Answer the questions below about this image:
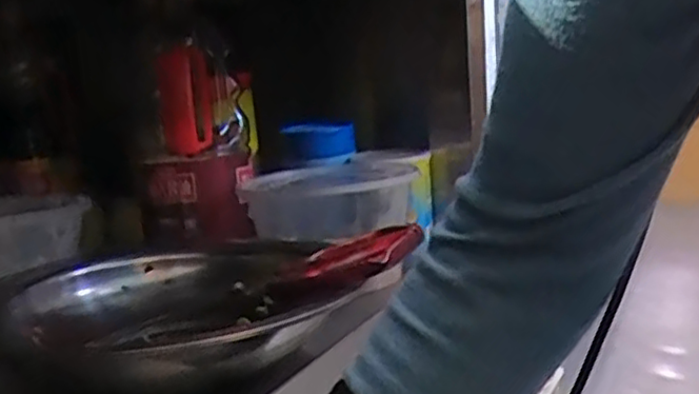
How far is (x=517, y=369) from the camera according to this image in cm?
33.7

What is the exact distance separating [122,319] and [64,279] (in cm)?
6.4

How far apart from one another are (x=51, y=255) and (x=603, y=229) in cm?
42.1

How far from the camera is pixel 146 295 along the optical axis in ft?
1.767

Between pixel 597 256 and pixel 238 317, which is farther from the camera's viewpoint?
pixel 238 317

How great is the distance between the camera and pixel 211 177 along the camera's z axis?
64.7 cm

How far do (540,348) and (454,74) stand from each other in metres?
0.563

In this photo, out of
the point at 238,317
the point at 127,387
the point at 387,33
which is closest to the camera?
the point at 127,387

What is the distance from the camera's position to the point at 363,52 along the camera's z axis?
865 mm

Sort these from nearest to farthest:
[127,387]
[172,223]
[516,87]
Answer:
1. [516,87]
2. [127,387]
3. [172,223]

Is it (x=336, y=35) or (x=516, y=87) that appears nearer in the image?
(x=516, y=87)

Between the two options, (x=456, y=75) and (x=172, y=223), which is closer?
(x=172, y=223)

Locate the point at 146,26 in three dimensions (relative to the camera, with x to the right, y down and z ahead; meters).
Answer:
(-0.258, -0.216, 0.886)

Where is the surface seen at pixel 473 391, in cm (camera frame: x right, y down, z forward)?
(5.9, 9.2, 33.1)

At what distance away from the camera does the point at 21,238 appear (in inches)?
20.67

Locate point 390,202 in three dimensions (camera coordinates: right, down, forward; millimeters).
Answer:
(37, 5, 632)

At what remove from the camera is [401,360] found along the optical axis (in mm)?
339

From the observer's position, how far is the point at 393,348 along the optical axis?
345 mm

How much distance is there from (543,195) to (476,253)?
4.6cm

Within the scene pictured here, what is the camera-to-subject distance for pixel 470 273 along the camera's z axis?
33.1 cm

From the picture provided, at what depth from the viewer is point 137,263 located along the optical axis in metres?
0.564

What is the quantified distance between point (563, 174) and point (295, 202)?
38.5cm

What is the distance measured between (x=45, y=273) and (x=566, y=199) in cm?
39.5
